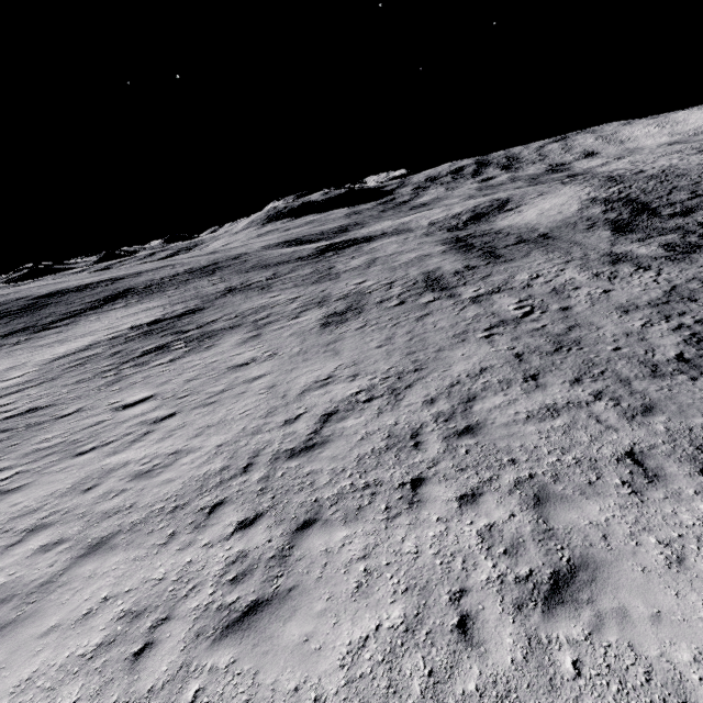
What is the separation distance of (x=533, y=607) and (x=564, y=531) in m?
1.49

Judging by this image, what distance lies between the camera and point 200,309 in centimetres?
3222

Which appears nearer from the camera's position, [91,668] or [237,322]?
[91,668]

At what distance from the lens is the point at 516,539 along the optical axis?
5297 millimetres

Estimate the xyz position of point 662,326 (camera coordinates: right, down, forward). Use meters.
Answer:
(11.14, -0.88, 12.57)

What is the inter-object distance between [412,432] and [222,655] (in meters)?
5.71

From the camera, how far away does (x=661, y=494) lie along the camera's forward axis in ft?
18.7

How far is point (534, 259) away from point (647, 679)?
26981 millimetres

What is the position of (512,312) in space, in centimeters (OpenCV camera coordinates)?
(773, -187, 1689)

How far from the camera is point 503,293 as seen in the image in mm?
19969

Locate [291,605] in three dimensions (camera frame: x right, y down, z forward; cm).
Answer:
(-82, 349, 482)

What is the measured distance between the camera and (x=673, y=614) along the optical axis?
13.0 ft

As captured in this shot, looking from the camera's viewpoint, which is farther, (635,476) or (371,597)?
(635,476)

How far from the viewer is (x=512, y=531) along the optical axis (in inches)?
215

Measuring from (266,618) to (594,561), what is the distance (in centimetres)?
448

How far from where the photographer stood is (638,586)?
4.34 metres

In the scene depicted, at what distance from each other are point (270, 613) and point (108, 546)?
13.2 feet

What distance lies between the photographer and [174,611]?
16.6ft

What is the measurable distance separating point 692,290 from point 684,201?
91.9 feet

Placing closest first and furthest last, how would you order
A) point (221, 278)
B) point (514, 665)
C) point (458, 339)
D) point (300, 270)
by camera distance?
point (514, 665) → point (458, 339) → point (300, 270) → point (221, 278)

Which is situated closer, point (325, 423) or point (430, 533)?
point (430, 533)

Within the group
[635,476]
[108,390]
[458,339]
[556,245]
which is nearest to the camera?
[635,476]

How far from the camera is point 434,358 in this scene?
13297 mm
